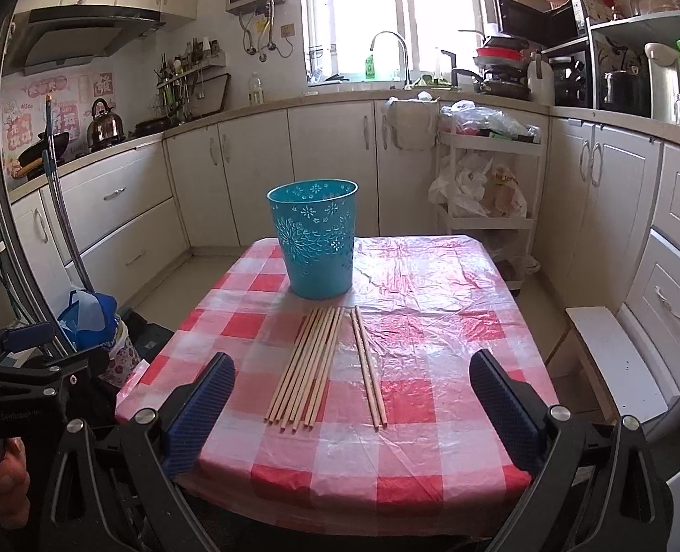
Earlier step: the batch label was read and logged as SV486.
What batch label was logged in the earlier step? The batch label logged was SV486.
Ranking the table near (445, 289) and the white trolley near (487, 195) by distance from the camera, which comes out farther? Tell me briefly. Looks like the white trolley.
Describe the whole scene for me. A kitchen with white cabinets surrounds a table covered in a red and white checked cloth. On the table are a teal patterned bucket and a set of thin wooden sticks laid out in two groups. Black gripper jaws show at the lower left and lower right.
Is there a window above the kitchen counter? Yes, there is a bright window above the counter.
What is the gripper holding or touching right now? Nothing; the jaws are empty.
